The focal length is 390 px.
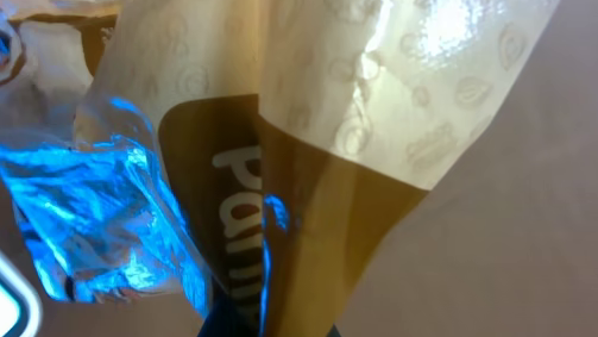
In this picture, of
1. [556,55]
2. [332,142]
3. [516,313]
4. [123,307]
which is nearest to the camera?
[332,142]

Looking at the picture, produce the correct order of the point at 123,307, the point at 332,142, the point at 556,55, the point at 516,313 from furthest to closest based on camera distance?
the point at 516,313 > the point at 123,307 > the point at 556,55 > the point at 332,142

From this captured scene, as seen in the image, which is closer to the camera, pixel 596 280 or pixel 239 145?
pixel 239 145

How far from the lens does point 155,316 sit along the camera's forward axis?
0.283 metres

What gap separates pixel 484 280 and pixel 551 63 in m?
0.158

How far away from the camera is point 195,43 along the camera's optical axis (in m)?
0.075

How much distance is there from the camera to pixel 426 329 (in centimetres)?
30.3

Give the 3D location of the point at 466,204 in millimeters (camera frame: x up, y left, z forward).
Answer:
(-25, -117, 275)

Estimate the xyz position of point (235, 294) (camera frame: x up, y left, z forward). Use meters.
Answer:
(-0.025, 0.013, 0.078)

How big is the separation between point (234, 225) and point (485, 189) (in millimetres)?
241

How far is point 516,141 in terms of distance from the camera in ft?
0.870

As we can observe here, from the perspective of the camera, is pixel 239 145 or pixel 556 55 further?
pixel 556 55

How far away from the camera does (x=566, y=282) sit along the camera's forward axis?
297 millimetres

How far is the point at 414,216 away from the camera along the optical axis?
0.275 m

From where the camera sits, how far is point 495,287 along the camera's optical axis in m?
0.295

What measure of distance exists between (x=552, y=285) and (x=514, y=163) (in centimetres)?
10.4

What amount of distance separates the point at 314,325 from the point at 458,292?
10.35 inches

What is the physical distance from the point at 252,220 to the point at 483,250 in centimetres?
25.6

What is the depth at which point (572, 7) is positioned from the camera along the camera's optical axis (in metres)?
0.244

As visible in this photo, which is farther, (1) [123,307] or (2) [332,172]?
(1) [123,307]

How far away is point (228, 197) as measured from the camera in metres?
0.078

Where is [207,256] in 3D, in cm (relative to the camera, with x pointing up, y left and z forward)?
(-1.8, 1.9, 7.9)

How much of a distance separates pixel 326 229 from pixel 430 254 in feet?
0.791
